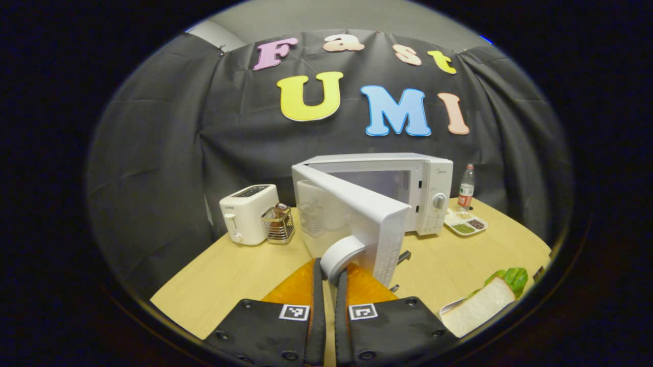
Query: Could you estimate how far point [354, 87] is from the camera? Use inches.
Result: 26.4
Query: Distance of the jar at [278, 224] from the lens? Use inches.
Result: 18.9
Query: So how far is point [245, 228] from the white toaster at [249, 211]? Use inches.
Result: 2.6
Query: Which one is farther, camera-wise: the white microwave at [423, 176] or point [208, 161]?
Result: point [208, 161]
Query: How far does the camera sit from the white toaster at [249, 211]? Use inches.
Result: 17.2
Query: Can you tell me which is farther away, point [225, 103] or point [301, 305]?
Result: point [225, 103]
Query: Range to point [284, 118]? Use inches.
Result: 27.7
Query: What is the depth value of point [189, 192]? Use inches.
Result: 23.9
